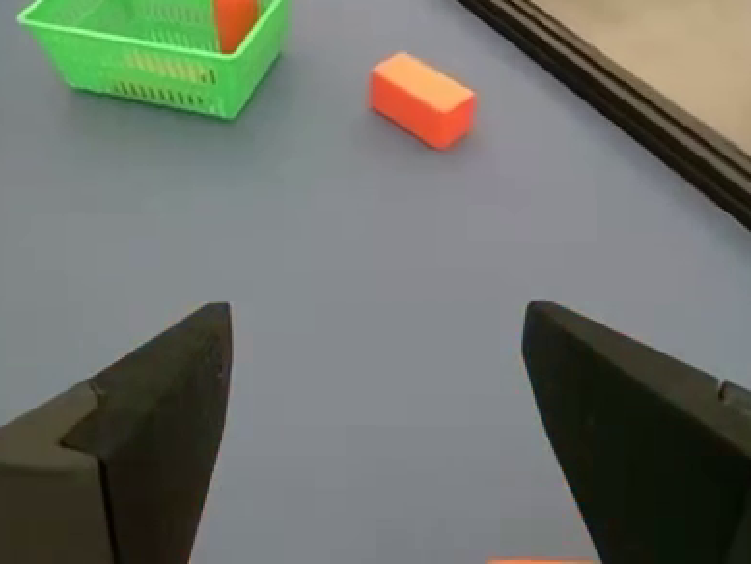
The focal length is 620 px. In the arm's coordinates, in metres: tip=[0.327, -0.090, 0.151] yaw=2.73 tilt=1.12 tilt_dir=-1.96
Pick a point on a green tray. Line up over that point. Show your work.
Green tray: pixel (157, 24)
Going straight down, the gripper lands: below the picture
Error right in the picture ≈ -0.140 m
Error up in the picture ≈ 0.364 m
Picture right, in the arm's axes = (cos(yaw), sin(yaw)) = (cos(2.73), sin(2.73)) = (-0.916, 0.400)
Picture up, in the arm's axes = (-sin(yaw), cos(yaw)) = (-0.400, -0.916)
Move = error right × picture right + error up × picture up = -0.140 × (-0.916, 0.400) + 0.364 × (-0.400, -0.916) = (-0.017, -0.389) m
Target = tip + move = (0.327, -0.090) + (-0.017, -0.389) = (0.310, -0.479) m
Distance to move = √((-0.017)² + (-0.389)²) = 0.389 m
Lined up already (within 0.02 m)? 0.389 ≥ 0.02, so no
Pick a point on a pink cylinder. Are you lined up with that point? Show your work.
Pink cylinder: pixel (232, 4)
Going straight down, the gripper lands: below the picture
Error right in the picture ≈ -0.073 m
Error up in the picture ≈ 0.314 m
Picture right, in the arm's axes = (cos(yaw), sin(yaw)) = (cos(2.73), sin(2.73)) = (-0.916, 0.400)
Picture up, in the arm's axes = (-sin(yaw), cos(yaw)) = (-0.400, -0.916)
Move = error right × picture right + error up × picture up = -0.073 × (-0.916, 0.400) + 0.314 × (-0.400, -0.916) = (-0.059, -0.317) m
Target = tip + move = (0.327, -0.090) + (-0.059, -0.317) = (0.268, -0.407) m
Distance to move = √((-0.059)² + (-0.317)²) = 0.322 m
Lined up (within 0.02 m)? 0.322 ≥ 0.02, so no
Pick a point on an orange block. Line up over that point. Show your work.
Orange block: pixel (421, 97)
Going straight down, the gripper lands: below the picture
Error right in the picture ≈ 0.042 m
Error up in the picture ≈ 0.237 m
Picture right, in the arm's axes = (cos(yaw), sin(yaw)) = (cos(2.73), sin(2.73)) = (-0.916, 0.400)
Picture up, in the arm's axes = (-sin(yaw), cos(yaw)) = (-0.400, -0.916)
Move = error right × picture right + error up × picture up = 0.042 × (-0.916, 0.400) + 0.237 × (-0.400, -0.916) = (-0.133, -0.200) m
Target = tip + move = (0.327, -0.090) + (-0.133, -0.200) = (0.194, -0.290) m
Distance to move = √((-0.133)² + (-0.200)²) = 0.240 m
Lined up already (within 0.02 m)? 0.240 ≥ 0.02, so no
